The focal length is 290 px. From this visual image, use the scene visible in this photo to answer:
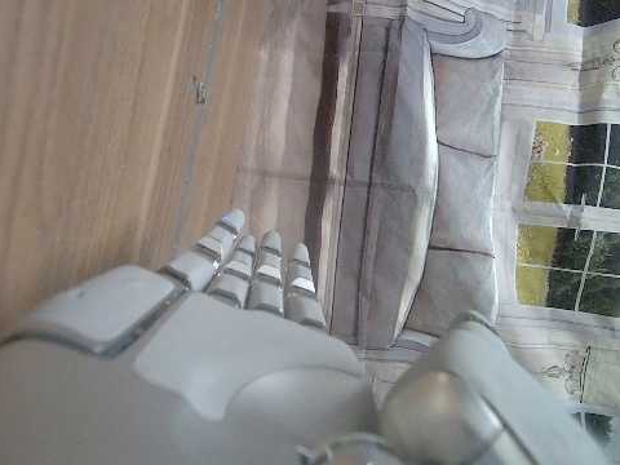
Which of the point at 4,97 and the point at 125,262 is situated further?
the point at 125,262

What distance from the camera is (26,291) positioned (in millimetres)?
113

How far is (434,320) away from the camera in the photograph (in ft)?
1.91

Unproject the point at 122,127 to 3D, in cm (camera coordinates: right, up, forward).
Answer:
(-11.2, 5.8, 16.4)

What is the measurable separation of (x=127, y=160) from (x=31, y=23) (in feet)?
0.27

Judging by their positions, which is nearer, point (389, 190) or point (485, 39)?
point (389, 190)

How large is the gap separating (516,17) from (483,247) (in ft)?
1.45

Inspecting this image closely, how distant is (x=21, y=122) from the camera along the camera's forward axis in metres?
0.10

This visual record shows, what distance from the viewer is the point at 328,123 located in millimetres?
569

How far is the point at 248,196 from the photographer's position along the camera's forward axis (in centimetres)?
55.7

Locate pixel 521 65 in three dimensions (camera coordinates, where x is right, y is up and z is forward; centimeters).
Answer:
(42.7, 31.4, 63.1)

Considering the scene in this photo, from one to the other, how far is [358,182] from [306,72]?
225 millimetres

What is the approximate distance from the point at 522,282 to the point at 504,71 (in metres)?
0.40

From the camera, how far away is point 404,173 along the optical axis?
561 mm

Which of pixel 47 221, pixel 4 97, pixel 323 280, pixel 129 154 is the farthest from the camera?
pixel 323 280

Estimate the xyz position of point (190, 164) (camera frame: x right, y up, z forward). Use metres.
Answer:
(-0.126, 0.065, 0.294)

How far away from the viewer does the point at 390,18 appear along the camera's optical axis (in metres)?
0.57

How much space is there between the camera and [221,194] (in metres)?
0.46

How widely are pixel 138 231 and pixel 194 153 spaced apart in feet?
0.40

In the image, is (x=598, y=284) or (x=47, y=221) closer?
(x=47, y=221)

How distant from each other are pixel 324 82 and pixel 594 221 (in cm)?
57.9

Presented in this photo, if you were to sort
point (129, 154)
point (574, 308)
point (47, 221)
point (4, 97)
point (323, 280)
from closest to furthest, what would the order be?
point (4, 97)
point (47, 221)
point (129, 154)
point (323, 280)
point (574, 308)

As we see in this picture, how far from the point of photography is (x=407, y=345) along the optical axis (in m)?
0.58
